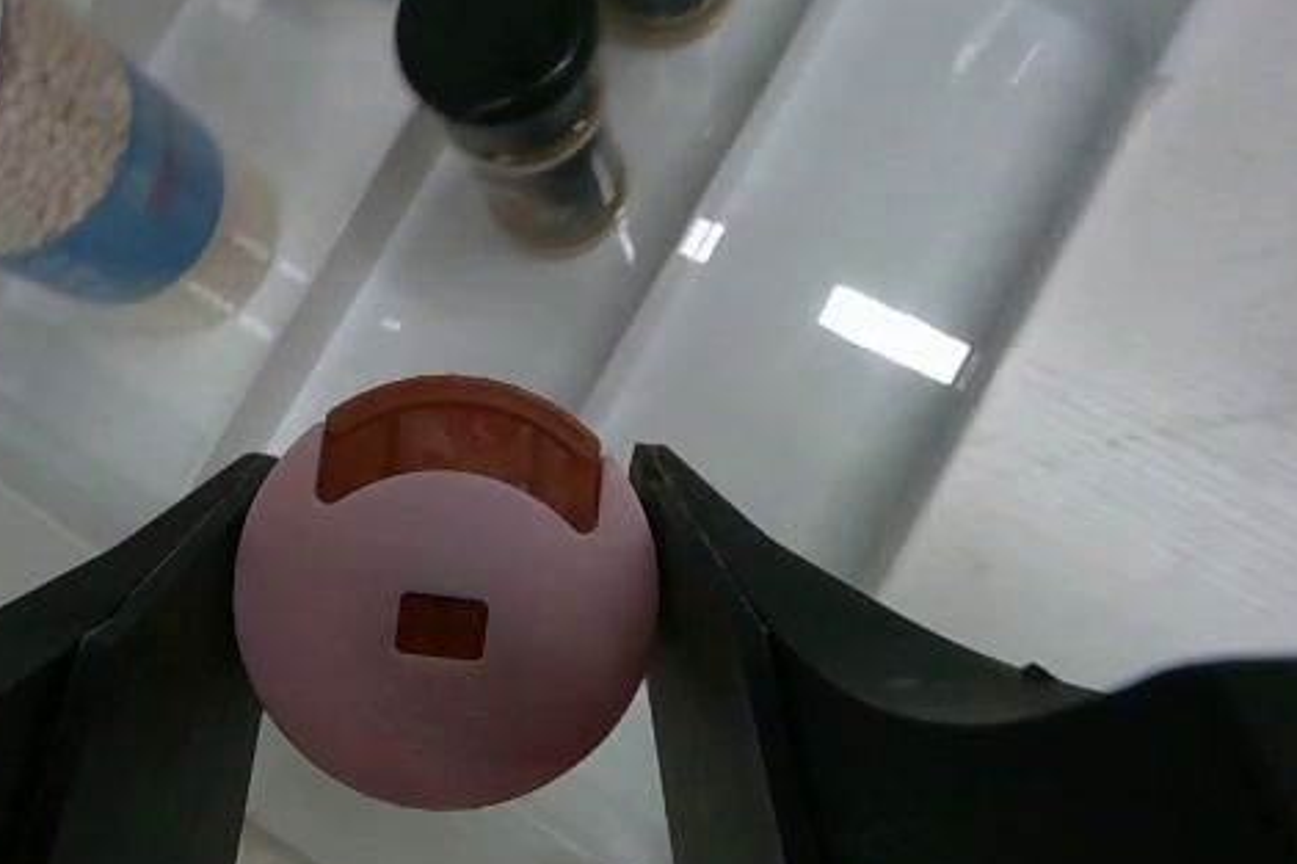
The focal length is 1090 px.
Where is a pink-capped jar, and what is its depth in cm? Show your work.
Location: (448, 625)
Edge pixels: (447, 376), (447, 807)
Apparent size = 807 − 376 = 431 px
True size ≈ 4.4 cm
Depth = focal length × true size / apparent size = 1090 × 4.4 / 431 = 11.1 cm
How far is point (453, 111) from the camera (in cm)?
20.7
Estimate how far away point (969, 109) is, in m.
0.294
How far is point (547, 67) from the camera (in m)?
0.203
